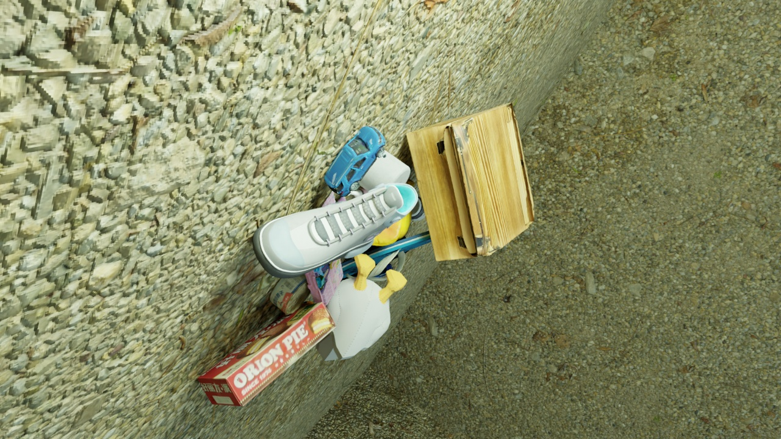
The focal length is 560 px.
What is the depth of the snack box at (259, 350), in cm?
101.8
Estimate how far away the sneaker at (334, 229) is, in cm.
82.0
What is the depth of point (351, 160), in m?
0.847
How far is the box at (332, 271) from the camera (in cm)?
102.7
